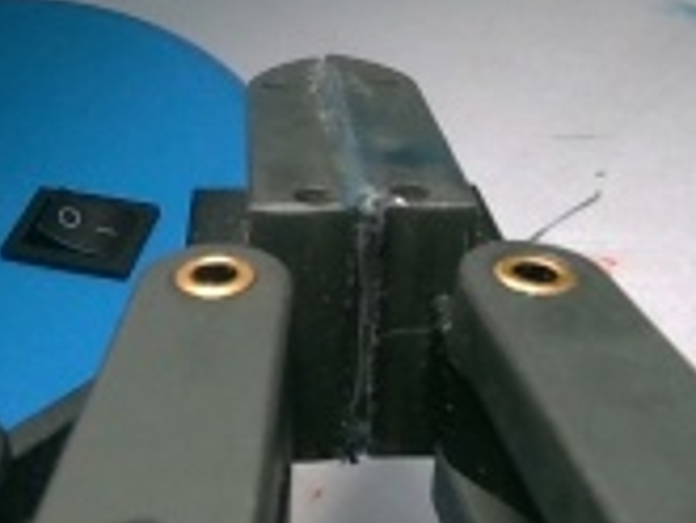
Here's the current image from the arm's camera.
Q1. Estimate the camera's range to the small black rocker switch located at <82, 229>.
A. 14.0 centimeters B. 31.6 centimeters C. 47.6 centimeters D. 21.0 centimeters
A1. A

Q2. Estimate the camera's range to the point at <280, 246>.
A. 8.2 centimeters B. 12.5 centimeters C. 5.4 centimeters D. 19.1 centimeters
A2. A

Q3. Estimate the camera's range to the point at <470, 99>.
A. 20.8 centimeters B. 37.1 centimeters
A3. A

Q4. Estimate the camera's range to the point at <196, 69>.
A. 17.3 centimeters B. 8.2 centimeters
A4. A

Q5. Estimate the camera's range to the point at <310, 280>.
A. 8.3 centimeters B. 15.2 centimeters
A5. A

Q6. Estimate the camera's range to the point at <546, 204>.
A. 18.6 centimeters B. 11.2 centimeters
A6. A

